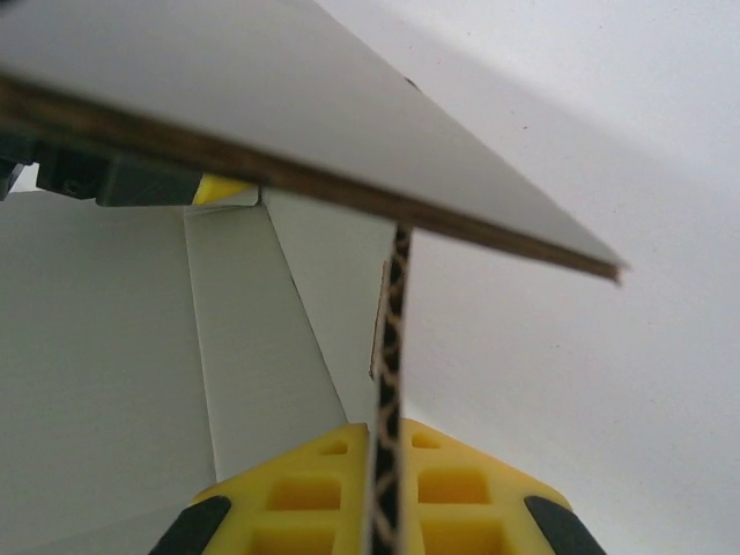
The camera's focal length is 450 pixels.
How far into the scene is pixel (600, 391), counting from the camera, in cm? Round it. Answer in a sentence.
In camera coordinates, pixel (600, 391) has a depth of 19cm.
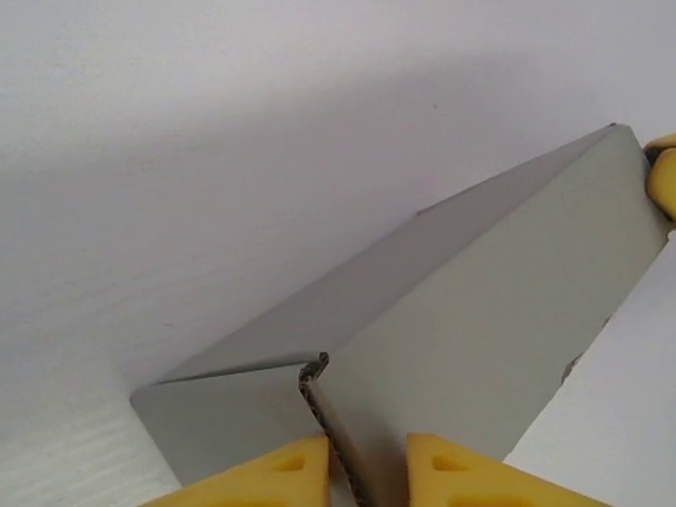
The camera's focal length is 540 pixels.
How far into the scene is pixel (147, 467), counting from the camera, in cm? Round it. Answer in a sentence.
In camera coordinates, pixel (147, 467) has a depth of 16cm.
